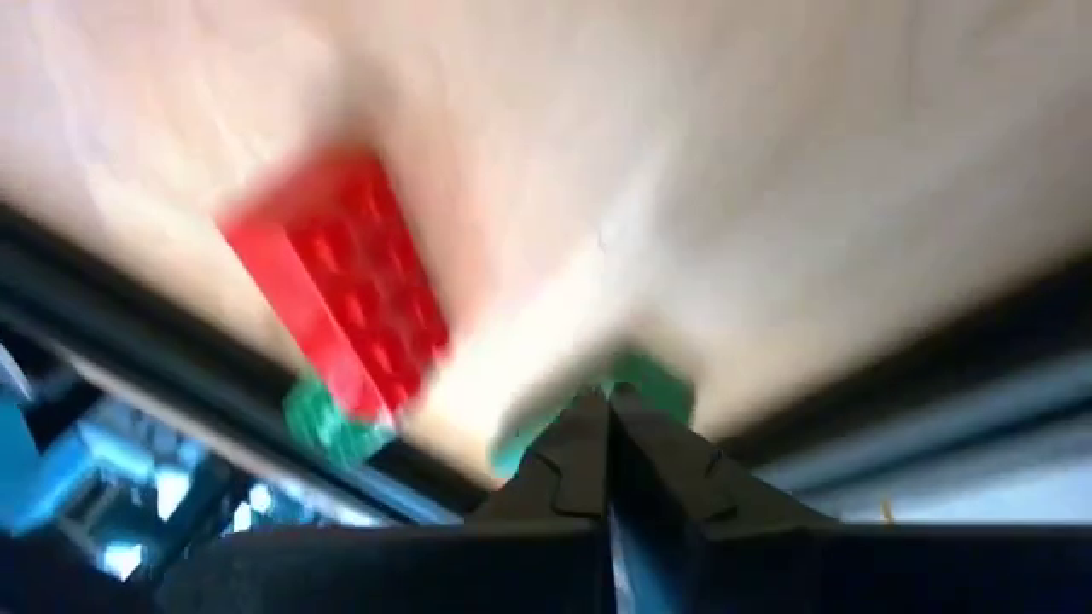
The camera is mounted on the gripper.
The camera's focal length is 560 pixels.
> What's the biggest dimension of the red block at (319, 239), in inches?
It comes to about 2.4 in.
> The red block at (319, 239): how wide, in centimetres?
3.3 cm, roughly.
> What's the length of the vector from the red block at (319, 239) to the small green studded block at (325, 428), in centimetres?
The distance is about 10.1 cm.
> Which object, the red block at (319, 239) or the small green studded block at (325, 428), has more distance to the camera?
The small green studded block is the farther one.
